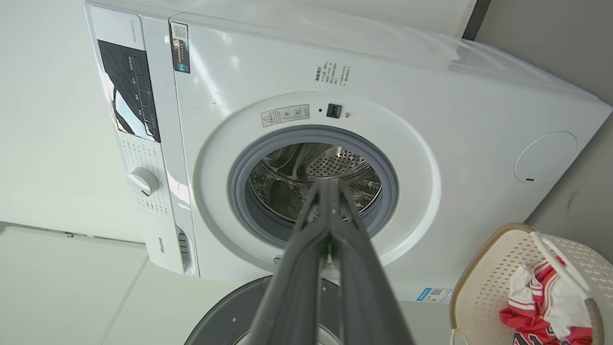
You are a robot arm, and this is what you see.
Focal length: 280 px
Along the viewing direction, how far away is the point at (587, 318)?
Roughly 37.7 centimetres
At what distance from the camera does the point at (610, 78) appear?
Roughly 44.4 centimetres
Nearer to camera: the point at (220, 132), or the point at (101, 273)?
The point at (220, 132)
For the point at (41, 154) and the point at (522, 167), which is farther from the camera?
The point at (41, 154)
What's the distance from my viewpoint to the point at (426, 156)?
Roughly 49.3 centimetres
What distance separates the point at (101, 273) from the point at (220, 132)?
Roughly 136.1 centimetres
